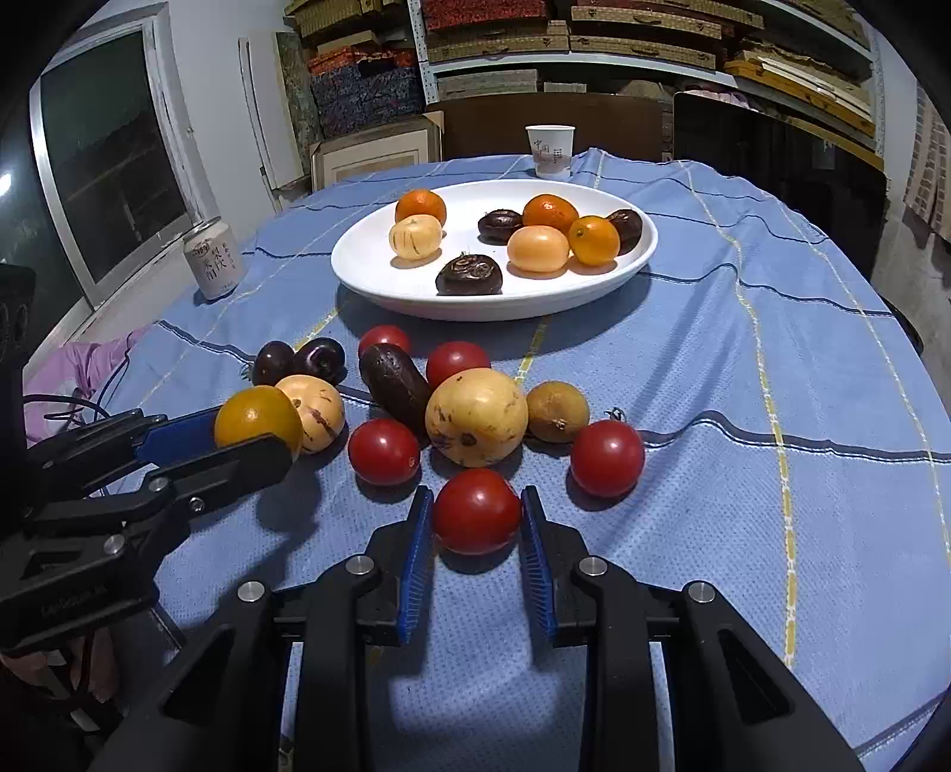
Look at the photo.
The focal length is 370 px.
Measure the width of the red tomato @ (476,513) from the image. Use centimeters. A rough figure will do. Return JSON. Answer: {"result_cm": 3}
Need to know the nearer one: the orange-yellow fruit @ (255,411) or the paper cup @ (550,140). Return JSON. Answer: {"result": "orange-yellow fruit"}
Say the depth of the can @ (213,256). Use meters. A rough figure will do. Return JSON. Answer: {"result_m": 0.30}
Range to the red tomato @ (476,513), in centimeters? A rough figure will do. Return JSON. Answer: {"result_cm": 11}
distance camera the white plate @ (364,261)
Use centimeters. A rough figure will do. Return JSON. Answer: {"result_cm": 27}
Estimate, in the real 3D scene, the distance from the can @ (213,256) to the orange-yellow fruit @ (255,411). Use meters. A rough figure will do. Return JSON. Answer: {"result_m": 0.33}
